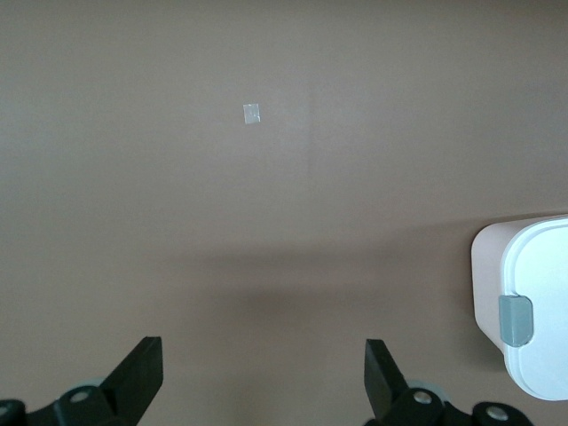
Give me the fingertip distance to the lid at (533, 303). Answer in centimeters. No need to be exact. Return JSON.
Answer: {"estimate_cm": 42}
